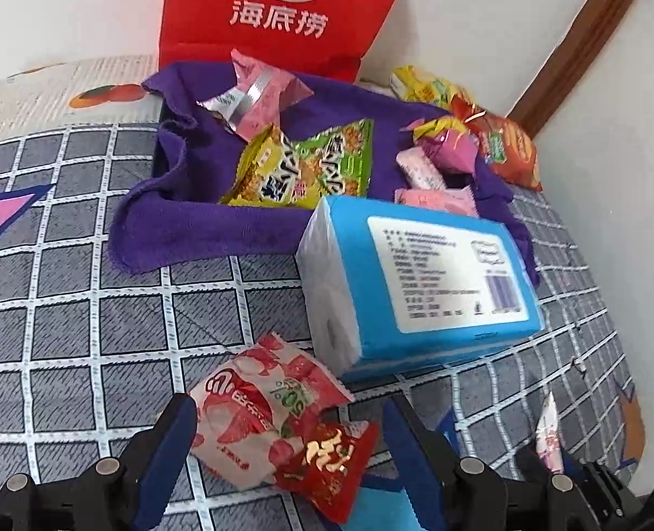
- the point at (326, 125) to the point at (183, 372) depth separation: 166 mm
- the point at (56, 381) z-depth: 119 mm
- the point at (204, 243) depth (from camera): 182 mm
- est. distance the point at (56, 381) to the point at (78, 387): 14 mm
